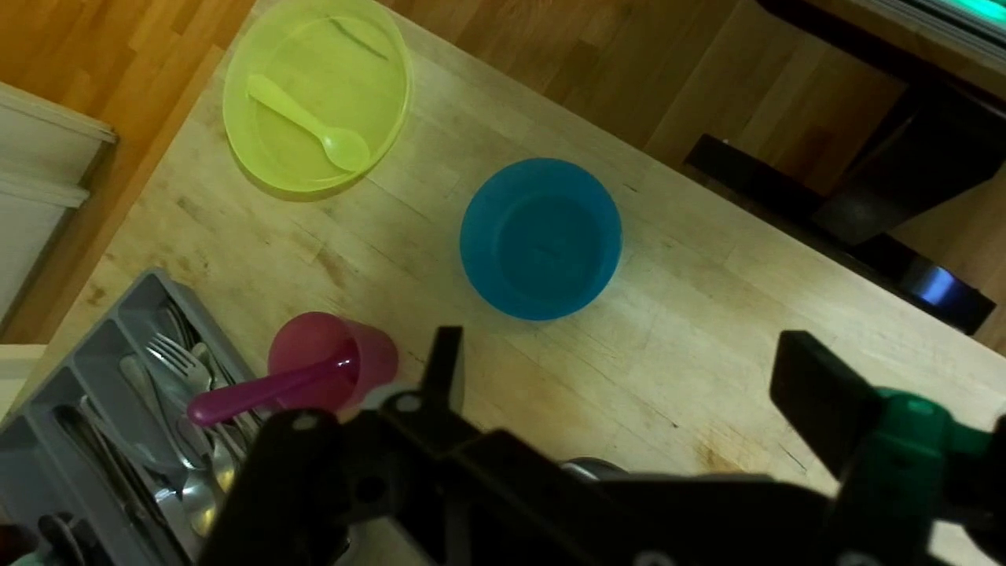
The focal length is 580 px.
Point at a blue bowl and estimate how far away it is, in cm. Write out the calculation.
Location: (541, 239)
Opposite edges: (491, 305), (589, 174)
Apparent span = sqrt((589 - 491)**2 + (305 - 174)**2) = 164 px
True span ~ 12.0 cm
Depth = focal length * true span / apparent span = 580 * 12.0 / 164 = 42.4 cm
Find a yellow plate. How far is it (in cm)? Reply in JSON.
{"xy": [245, 149], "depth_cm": 53.1}
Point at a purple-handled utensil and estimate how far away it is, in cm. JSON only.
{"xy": [267, 395], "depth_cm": 40.6}
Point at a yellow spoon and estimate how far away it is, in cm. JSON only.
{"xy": [302, 118], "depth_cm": 52.2}
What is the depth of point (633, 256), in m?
0.446
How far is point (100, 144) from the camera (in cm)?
183.5
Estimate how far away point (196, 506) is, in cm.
49.6
